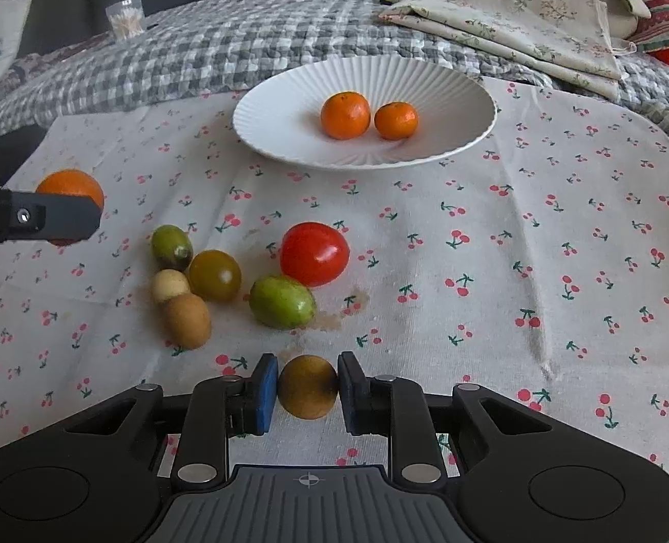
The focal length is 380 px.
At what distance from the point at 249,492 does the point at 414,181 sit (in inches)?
9.85

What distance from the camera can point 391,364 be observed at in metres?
0.176

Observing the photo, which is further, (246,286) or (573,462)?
(246,286)

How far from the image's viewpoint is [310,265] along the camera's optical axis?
20.2cm

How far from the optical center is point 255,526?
4.5 cm

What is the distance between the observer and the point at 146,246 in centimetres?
24.7

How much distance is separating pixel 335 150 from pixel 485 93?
139 millimetres

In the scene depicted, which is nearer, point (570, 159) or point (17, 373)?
point (17, 373)

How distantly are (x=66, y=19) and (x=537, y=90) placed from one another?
127.9cm

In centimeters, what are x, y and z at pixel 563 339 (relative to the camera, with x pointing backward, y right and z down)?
(-17.5, 12.2, 3.6)

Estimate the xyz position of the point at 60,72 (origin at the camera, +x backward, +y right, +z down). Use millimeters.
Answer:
(-456, -457, -340)

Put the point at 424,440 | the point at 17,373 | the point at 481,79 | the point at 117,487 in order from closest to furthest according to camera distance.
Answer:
the point at 117,487
the point at 424,440
the point at 17,373
the point at 481,79

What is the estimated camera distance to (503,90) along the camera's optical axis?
32.7 cm

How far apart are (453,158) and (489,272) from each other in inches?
4.69

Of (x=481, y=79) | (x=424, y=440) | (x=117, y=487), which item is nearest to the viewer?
(x=117, y=487)

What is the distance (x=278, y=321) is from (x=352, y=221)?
0.301ft

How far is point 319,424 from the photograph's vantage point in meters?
0.161

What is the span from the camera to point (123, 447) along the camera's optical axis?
2.28 inches

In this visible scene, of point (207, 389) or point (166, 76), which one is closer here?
point (207, 389)

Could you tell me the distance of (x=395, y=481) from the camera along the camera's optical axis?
0.186 feet

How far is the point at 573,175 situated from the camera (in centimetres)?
25.9

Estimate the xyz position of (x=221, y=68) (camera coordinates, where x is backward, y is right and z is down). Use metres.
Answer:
(-0.396, -0.132, -0.243)

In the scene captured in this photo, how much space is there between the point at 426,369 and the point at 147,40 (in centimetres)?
56.6
